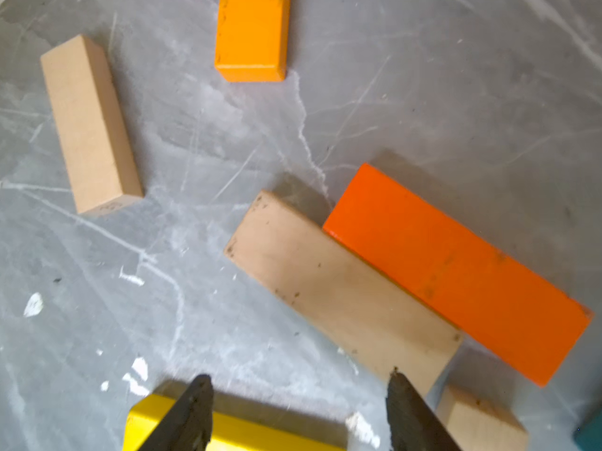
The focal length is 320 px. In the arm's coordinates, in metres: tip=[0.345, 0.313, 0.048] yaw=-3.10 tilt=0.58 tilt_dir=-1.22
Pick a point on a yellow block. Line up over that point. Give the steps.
Yellow block: pixel (238, 449)
Spot straight below the gripper: (314, 349)
Offset right in the image ≈ -0.027 m
Offset up in the image ≈ -0.032 m
Image right, in the arm's axes = (cos(yaw), sin(yaw)) = (cos(-3.10), sin(-3.10)) = (-0.999, -0.042)
Image up, in the arm's axes = (-sin(yaw), cos(yaw)) = (0.042, -0.999)
Move = offset right × image right + offset up × image up = -0.027 × (-0.999, -0.042) + (-0.032) × (0.042, -0.999) = (0.026, 0.033) m
Target = tip + move = (0.345, 0.313) + (0.026, 0.033) = (0.371, 0.346) m
Distance to move = √(0.026² + 0.033²) = 0.042 m
Lined up before the move (within 0.02 m)? 0.042 ≥ 0.02, so no
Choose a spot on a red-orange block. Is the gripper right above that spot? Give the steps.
Red-orange block: pixel (457, 269)
Spot straight below the gripper: (314, 349)
Offset right in the image ≈ 0.053 m
Offset up in the image ≈ 0.033 m
Image right, in the arm's axes = (cos(yaw), sin(yaw)) = (cos(-3.10), sin(-3.10)) = (-0.999, -0.042)
Image up, in the arm's axes = (-sin(yaw), cos(yaw)) = (0.042, -0.999)
Move = offset right × image right + offset up × image up = 0.053 × (-0.999, -0.042) + 0.033 × (0.042, -0.999) = (-0.052, -0.035) m
Target = tip + move = (0.345, 0.313) + (-0.052, -0.035) = (0.293, 0.278) m
Distance to move = √((-0.052)² + (-0.035)²) = 0.063 m
Lined up (within 0.02 m)? 0.063 ≥ 0.02, so no
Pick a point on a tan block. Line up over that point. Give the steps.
Tan block: pixel (340, 288)
Spot straight below the gripper: (314, 349)
Offset right in the image ≈ 0.012 m
Offset up in the image ≈ 0.026 m
Image right, in the arm's axes = (cos(yaw), sin(yaw)) = (cos(-3.10), sin(-3.10)) = (-0.999, -0.042)
Image up, in the arm's axes = (-sin(yaw), cos(yaw)) = (0.042, -0.999)
Move = offset right × image right + offset up × image up = 0.012 × (-0.999, -0.042) + 0.026 × (0.042, -0.999) = (-0.011, -0.026) m
Target = tip + move = (0.345, 0.313) + (-0.011, -0.026) = (0.334, 0.287) m
Distance to move = √((-0.011)² + (-0.026)²) = 0.028 m
Lined up before the move (within 0.02 m)? 0.028 ≥ 0.02, so no
